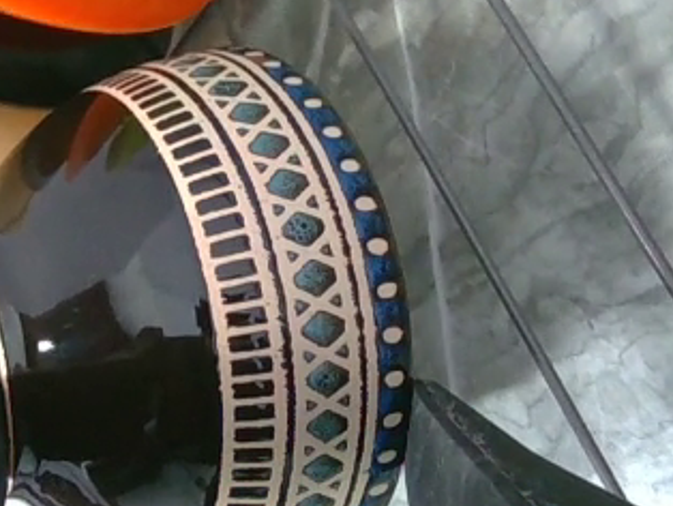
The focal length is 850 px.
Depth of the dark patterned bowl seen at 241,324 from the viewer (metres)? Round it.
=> roughly 0.13 metres
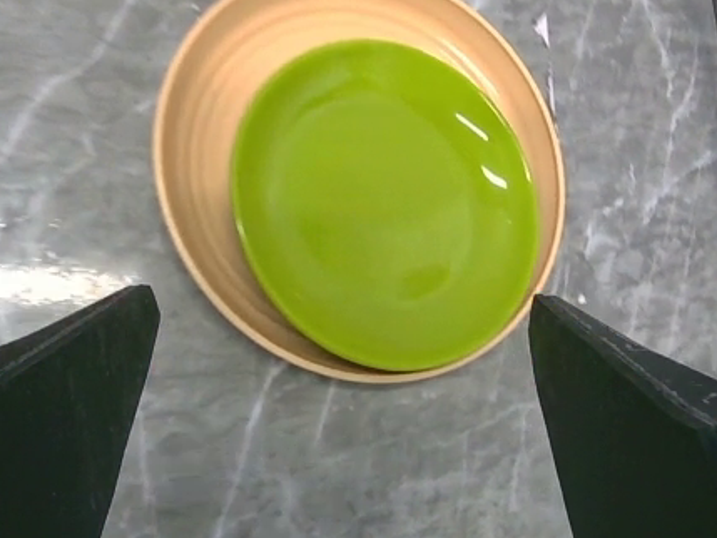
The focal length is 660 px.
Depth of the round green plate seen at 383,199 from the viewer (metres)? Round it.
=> roughly 0.30 metres
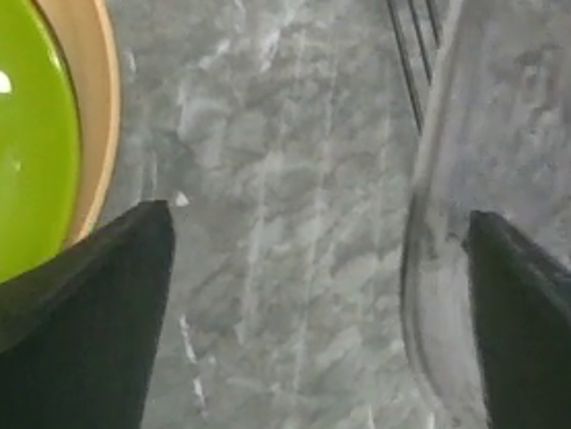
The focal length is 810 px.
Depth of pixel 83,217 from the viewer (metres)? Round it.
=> roughly 0.26 metres
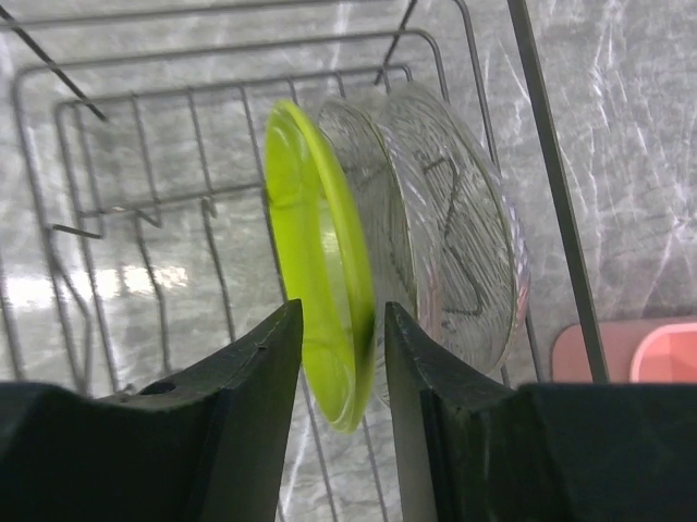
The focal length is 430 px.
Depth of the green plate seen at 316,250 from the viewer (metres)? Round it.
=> roughly 0.23 metres
